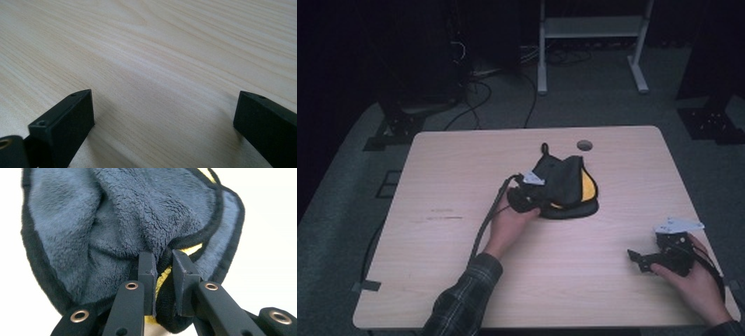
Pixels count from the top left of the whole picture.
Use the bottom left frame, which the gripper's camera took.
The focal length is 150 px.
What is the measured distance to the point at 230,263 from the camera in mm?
115

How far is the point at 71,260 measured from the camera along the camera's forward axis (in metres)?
0.10

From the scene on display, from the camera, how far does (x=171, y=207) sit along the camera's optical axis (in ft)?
0.41

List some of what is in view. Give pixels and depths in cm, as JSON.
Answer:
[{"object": "cloth", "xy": [140, 210], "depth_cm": 10.8}]

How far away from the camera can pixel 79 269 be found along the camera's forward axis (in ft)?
0.32

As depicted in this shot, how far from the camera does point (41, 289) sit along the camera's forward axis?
9.4 centimetres

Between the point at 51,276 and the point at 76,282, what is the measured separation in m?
0.01

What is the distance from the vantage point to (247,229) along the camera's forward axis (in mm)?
144

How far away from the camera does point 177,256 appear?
9.4cm

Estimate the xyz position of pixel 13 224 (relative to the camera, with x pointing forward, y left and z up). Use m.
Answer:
(0.127, 0.113, 0.023)

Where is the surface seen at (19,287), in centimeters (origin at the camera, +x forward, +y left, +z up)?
(10.9, 9.3, -2.6)

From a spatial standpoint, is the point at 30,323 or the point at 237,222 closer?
the point at 30,323

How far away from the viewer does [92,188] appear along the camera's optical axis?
129 mm

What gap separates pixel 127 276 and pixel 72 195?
0.08m

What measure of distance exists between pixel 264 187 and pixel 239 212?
6.4cm

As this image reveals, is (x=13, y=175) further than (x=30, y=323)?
Yes

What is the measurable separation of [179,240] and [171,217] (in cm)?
2.0

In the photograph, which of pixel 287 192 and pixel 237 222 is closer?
pixel 237 222
